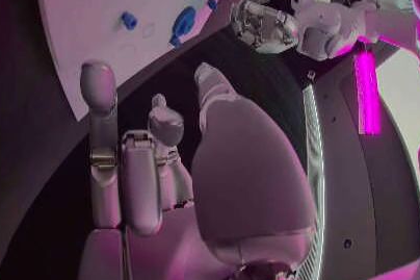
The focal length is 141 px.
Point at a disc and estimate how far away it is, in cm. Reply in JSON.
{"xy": [185, 24], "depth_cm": 25.7}
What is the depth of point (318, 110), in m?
1.799
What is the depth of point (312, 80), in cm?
232.2
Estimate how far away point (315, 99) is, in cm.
199.1
